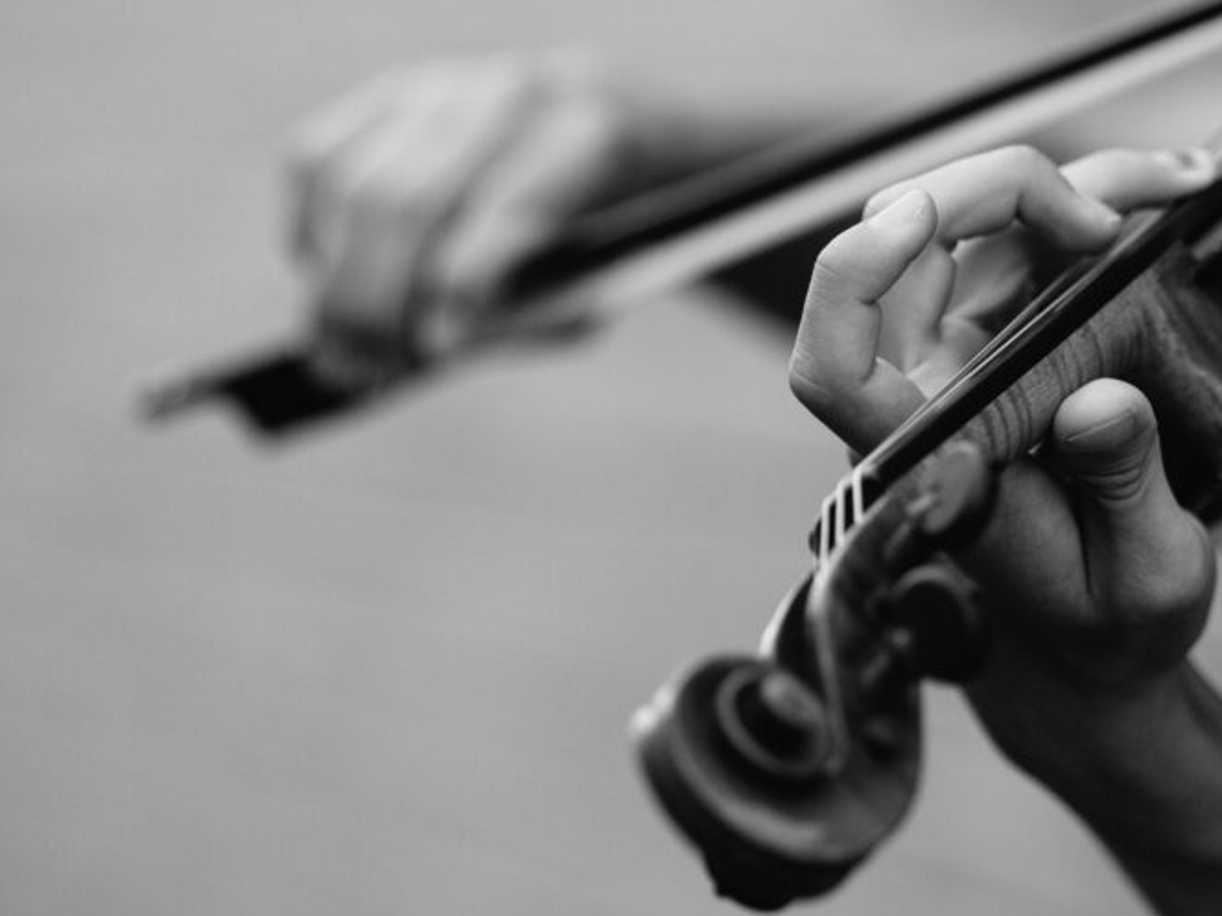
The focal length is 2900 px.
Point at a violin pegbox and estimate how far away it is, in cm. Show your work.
Location: (826, 693)
Edge pixels: (712, 878), (977, 450)
Size in pixels = sqrt((977 - 712)^2 + (878 - 450)^2) = 503 px
Physical size ≈ 8.5 cm
Distance from the camera = focal length * physical size / size in pixels = 2900 * 8.5 / 503 = 49.0 cm
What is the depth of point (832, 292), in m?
0.55
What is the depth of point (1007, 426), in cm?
54.6
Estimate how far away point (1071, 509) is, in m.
0.57
